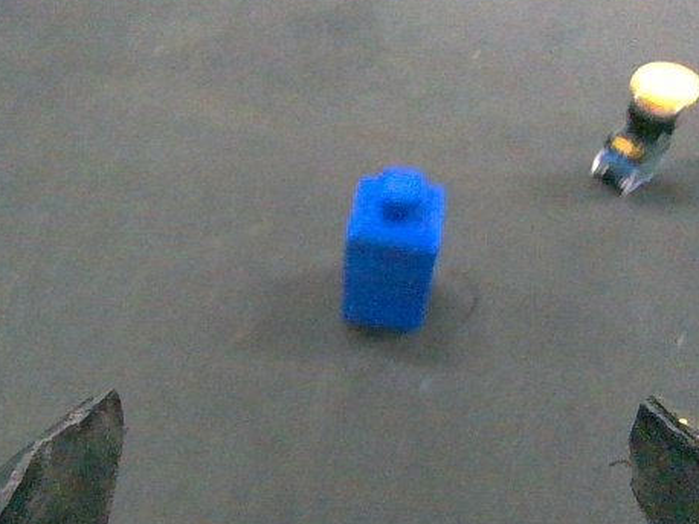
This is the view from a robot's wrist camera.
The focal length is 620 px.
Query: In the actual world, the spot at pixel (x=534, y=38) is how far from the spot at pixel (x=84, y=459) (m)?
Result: 0.591 m.
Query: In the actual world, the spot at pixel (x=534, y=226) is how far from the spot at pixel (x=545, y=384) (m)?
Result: 0.119 m.
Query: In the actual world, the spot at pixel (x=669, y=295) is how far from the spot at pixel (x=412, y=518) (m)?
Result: 0.210 m.
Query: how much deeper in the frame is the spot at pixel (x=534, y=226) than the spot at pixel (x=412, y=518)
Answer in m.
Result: 0.130 m.
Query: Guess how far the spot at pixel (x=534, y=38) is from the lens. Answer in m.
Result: 0.587 m.
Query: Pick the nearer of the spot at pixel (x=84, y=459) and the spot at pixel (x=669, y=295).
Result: The spot at pixel (x=84, y=459).
